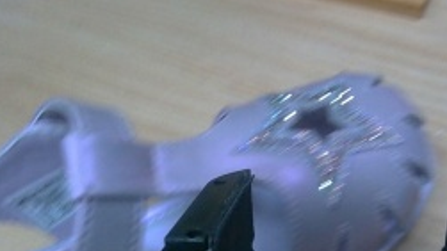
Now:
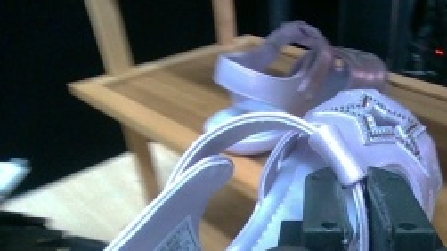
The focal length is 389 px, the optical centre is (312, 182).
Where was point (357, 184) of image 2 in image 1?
moved
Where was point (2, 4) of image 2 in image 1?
out of view
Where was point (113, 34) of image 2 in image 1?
out of view
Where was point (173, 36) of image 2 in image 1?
out of view
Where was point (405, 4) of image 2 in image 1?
out of view
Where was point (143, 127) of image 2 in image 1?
out of view
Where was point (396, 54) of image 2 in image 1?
out of view
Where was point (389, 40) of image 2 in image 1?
out of view
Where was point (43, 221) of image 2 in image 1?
out of view
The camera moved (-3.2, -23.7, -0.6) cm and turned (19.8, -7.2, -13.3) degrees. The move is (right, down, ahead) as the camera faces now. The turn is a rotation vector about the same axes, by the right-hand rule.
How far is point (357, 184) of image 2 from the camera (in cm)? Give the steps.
In image 1: it moved, so can't triangulate
Depth by eye ≈ 10.0 cm
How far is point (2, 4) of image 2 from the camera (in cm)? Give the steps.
In image 1: out of view, so can't triangulate
Depth by eye ≈ 86.7 cm
